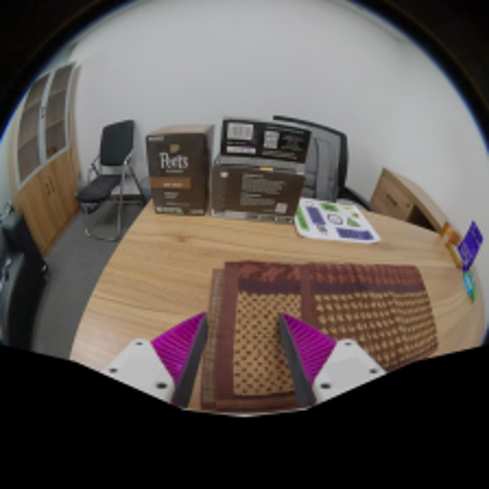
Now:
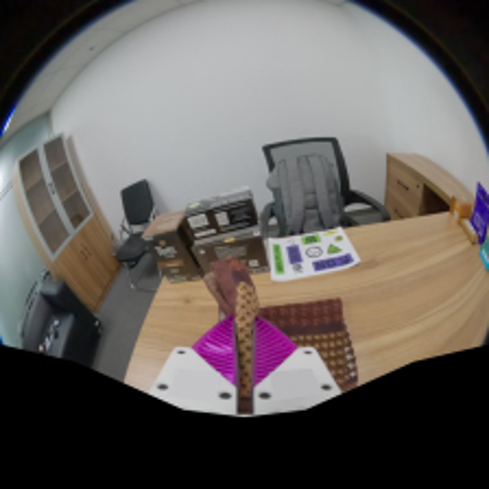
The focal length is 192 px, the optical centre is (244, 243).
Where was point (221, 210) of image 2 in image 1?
[274, 129]
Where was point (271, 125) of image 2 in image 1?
[281, 104]
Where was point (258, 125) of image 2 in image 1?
[268, 99]
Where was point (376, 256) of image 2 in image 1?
[389, 242]
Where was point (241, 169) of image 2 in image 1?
hidden
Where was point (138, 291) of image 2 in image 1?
[91, 239]
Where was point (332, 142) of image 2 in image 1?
[341, 137]
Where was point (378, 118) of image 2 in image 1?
[383, 136]
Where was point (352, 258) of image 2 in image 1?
[372, 236]
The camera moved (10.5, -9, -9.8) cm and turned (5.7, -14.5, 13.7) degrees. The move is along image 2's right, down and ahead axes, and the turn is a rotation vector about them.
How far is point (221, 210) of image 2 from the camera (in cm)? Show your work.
In image 1: (274, 129)
Lens distortion: too large to triangulate
Estimated depth ~ 33.1 cm
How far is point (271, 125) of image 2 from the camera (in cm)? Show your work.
In image 1: (281, 104)
Lens distortion: too large to triangulate
Estimated depth ~ 121.5 cm
